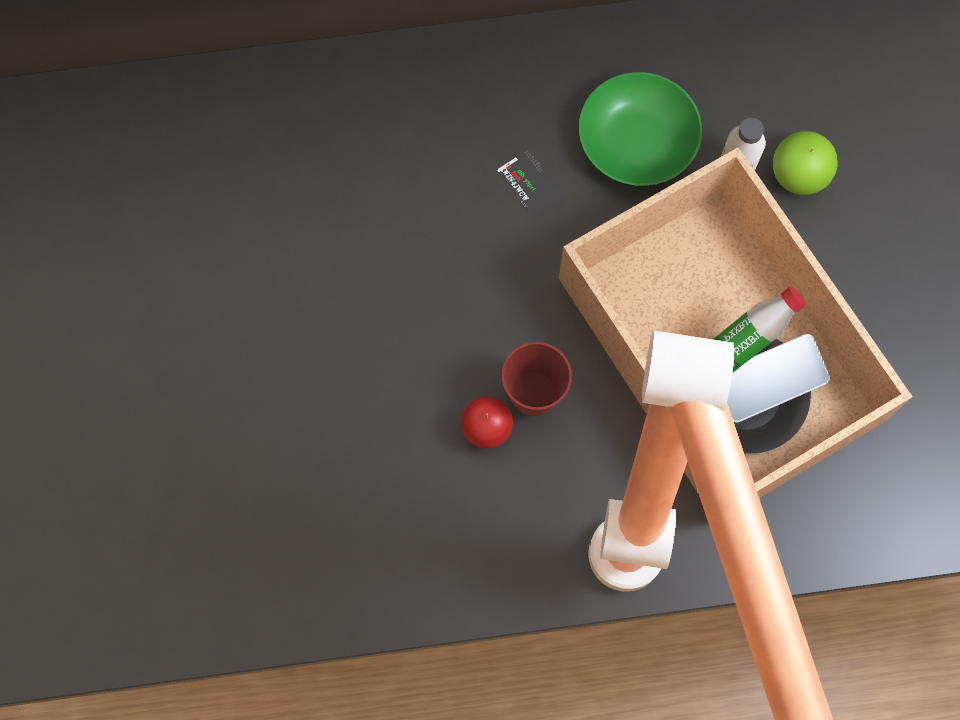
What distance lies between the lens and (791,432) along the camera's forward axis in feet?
6.33

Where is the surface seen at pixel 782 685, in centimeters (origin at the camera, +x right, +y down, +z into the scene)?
(28.7, 30.9, 145.2)

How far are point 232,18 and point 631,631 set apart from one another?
4.193ft

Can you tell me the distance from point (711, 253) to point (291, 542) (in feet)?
2.18

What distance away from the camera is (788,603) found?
1452 millimetres

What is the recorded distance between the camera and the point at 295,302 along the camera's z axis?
6.569 feet

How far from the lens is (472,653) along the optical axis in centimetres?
269.9

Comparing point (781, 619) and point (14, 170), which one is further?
point (14, 170)

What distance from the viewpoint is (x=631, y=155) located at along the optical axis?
6.745ft

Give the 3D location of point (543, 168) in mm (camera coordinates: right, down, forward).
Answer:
(85, -257, 2054)

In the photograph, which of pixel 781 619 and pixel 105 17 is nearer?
pixel 781 619

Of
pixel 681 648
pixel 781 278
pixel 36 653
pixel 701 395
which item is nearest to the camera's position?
pixel 701 395

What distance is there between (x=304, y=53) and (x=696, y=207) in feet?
1.89

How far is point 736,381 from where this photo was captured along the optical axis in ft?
6.31

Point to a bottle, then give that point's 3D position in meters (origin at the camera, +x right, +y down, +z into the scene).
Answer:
(761, 325), at (0.339, -0.042, 1.842)

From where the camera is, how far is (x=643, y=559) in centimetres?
173.4

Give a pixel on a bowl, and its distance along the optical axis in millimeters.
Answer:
[640,128], 2067 millimeters

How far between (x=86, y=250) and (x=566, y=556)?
74.8 cm

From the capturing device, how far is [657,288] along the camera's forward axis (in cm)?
200.5
